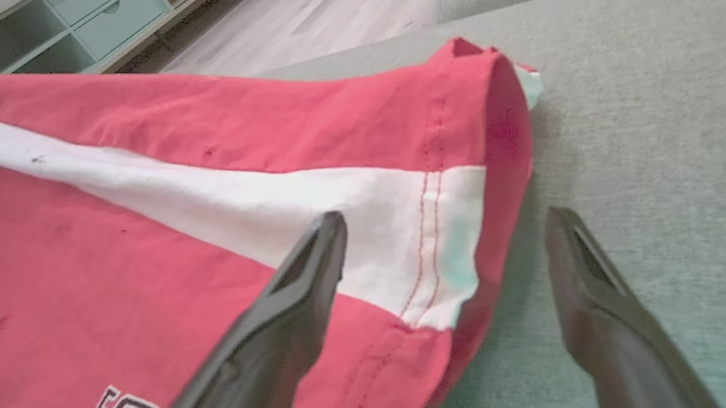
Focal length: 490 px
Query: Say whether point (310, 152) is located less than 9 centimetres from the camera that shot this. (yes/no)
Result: no
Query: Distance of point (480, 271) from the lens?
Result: 13.0 centimetres
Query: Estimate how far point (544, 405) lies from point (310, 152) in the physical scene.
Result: 10.1 centimetres
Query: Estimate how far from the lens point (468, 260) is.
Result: 12.7 centimetres
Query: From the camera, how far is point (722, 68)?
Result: 16.8 centimetres
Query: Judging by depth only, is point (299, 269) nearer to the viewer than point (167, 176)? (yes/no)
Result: yes
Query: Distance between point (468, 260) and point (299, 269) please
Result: 5.1 centimetres
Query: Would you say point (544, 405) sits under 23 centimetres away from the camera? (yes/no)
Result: yes
